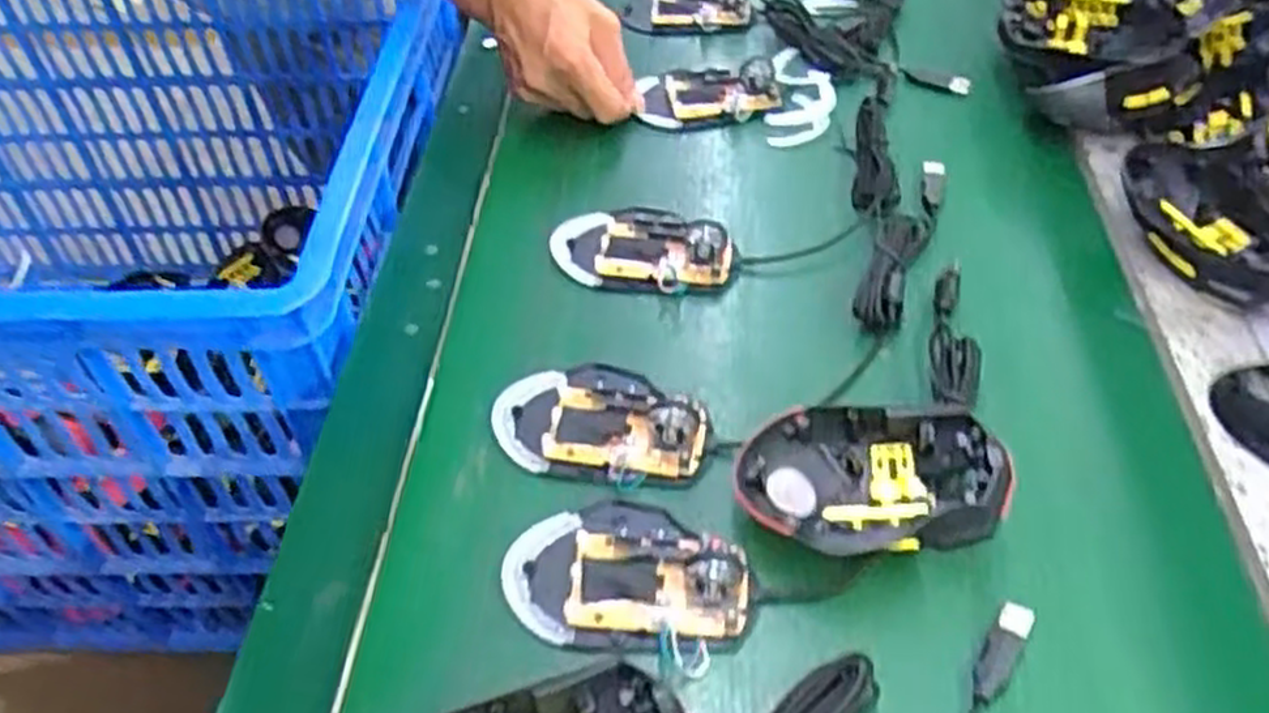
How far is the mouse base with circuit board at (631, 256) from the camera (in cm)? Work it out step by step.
Endpoints: (548, 240), (736, 258)
Physical span: about 11.5 cm
Span in the image = sqrt((736 - 548)^2 + (258 - 240)^2) = 189 px
Focal length: about 980 px
Depth = focal length * physical span / span in the image = 980 * 11.5 / 189 = 59.6 cm
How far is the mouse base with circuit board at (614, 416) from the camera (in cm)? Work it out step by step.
Endpoints: (490, 411), (713, 435)
Physical span: about 11.6 cm
Span in the image = sqrt((713 - 490)^2 + (435 - 411)^2) = 224 px
Depth = focal length * physical span / span in the image = 980 * 11.6 / 224 = 50.8 cm
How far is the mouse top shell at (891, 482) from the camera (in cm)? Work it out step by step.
Endpoints: (734, 482), (1014, 482)
Physical span: about 13.1 cm
Span in the image = 1014 - 734 = 280 px
Depth = focal length * physical span / span in the image = 980 * 13.1 / 280 = 45.9 cm
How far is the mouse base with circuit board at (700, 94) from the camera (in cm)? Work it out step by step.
Endpoints: (636, 112), (781, 90)
Physical span: about 10.6 cm
Span in the image = sqrt((781 - 636)^2 + (112 - 90)^2) = 147 px
Depth = focal length * physical span / span in the image = 980 * 10.6 / 147 = 70.7 cm
